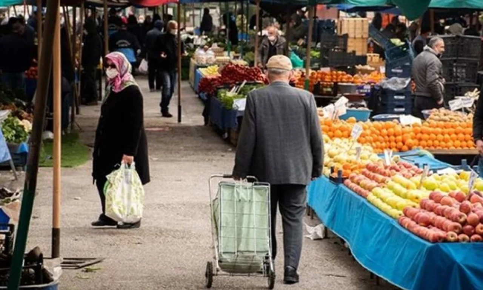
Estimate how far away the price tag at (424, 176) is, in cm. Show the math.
Opposite edges: (427, 165), (420, 188)
Actual size ≈ 20.7 cm
Size in pixels = √((427 − 420)² + (188 − 165)²) = 24 px
Focal length ≈ 1110 px
Depth = focal length × actual size / size in pixels = 1110 × 20.7 / 24 = 957.4 cm
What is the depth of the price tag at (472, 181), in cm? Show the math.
Opposite edges: (474, 171), (470, 192)
Actual size ≈ 15.5 cm
Size in pixels = √((474 − 470)² + (192 − 171)²) = 21 px
Depth = focal length × actual size / size in pixels = 1110 × 15.5 / 21 = 819.3 cm
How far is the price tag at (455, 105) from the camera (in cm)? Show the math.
Opposite edges: (448, 104), (462, 104)
Actual size ≈ 18.7 cm
Size in pixels = 462 − 448 = 14 px
Depth = focal length × actual size / size in pixels = 1110 × 18.7 / 14 = 1482.6 cm
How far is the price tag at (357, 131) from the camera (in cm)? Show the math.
Opposite edges: (361, 124), (352, 138)
Actual size ≈ 17.9 cm
Size in pixels = √((361 − 352)² + (138 − 124)²) = 17 px
Depth = focal length × actual size / size in pixels = 1110 × 17.9 / 17 = 1168.8 cm
